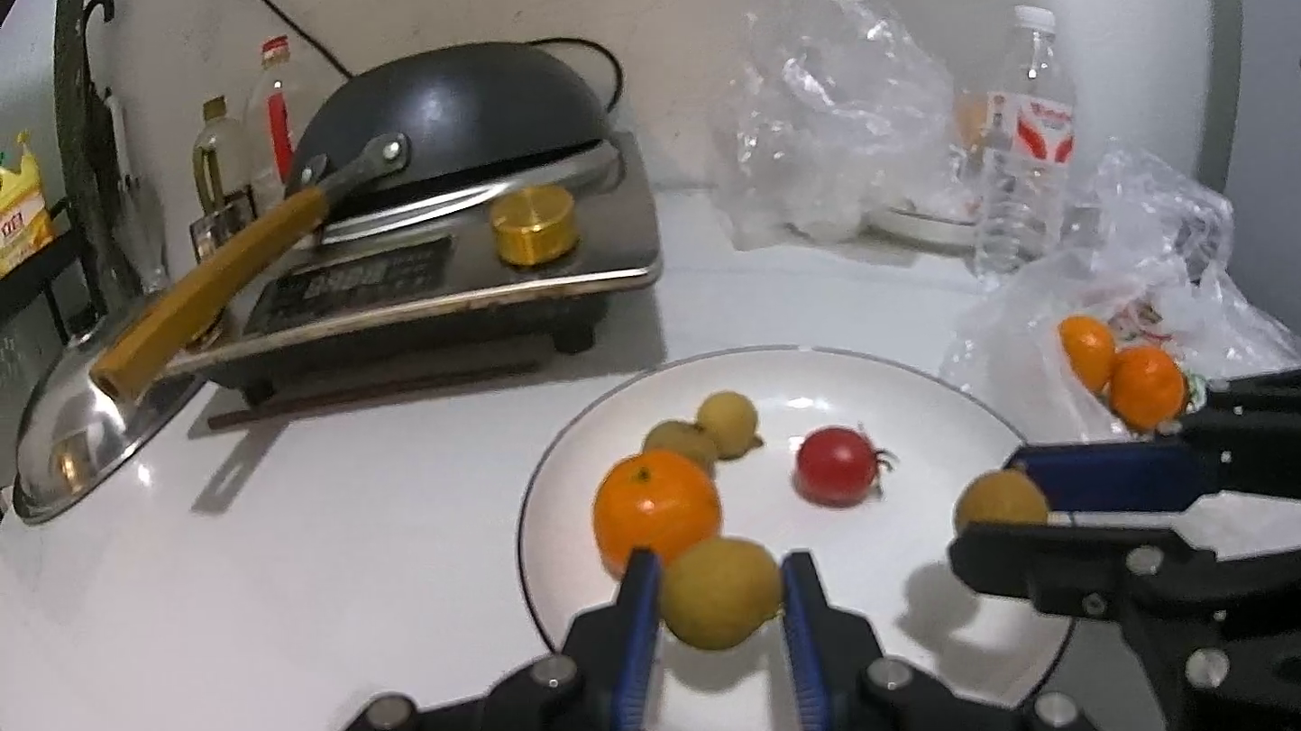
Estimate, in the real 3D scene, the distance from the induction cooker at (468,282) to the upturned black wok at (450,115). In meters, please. About 0.178 m, straight-line.
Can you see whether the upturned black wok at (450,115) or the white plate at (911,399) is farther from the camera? The upturned black wok, I'd say.
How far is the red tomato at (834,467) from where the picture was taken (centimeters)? It's roughly 18.3 cm from the lens.
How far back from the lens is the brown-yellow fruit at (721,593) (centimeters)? 10.5 cm, roughly.
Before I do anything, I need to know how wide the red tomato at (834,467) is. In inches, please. 1.2 in
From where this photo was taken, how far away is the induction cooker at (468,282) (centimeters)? About 22.6 cm from the camera.
